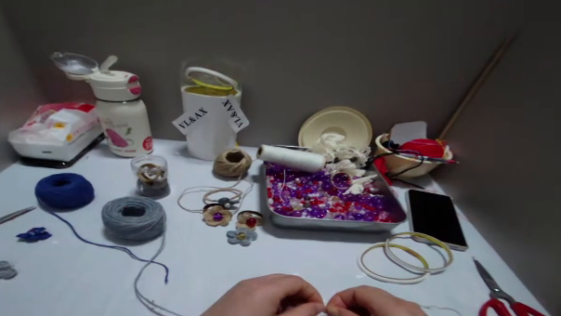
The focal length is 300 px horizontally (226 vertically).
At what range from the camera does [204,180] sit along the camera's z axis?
0.51 metres

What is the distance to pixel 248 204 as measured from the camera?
455 millimetres

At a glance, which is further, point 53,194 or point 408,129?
point 408,129

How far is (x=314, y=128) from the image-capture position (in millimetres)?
625

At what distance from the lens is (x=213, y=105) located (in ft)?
1.76

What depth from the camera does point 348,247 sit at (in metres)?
0.39

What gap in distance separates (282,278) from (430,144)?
460 mm

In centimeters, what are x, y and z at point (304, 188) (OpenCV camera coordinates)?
(4.0, 6.8, 50.4)

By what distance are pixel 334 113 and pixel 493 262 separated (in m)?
0.42

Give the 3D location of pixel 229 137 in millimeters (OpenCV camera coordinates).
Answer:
(-99, -50, 594)

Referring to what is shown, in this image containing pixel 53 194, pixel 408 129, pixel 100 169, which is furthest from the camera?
pixel 408 129

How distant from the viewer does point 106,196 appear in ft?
1.42

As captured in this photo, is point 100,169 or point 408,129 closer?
point 100,169

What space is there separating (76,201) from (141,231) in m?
0.14

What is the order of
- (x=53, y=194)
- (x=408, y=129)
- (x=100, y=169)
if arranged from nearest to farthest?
1. (x=53, y=194)
2. (x=100, y=169)
3. (x=408, y=129)

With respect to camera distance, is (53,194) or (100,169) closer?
(53,194)

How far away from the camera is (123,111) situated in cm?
51.9

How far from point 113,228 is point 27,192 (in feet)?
0.70

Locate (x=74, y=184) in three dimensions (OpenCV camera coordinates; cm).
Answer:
(-29.5, 4.6, 39.7)

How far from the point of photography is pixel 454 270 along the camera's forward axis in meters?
0.38

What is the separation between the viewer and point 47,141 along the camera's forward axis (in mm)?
478

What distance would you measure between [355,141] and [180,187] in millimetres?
360

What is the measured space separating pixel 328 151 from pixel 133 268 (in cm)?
41.0
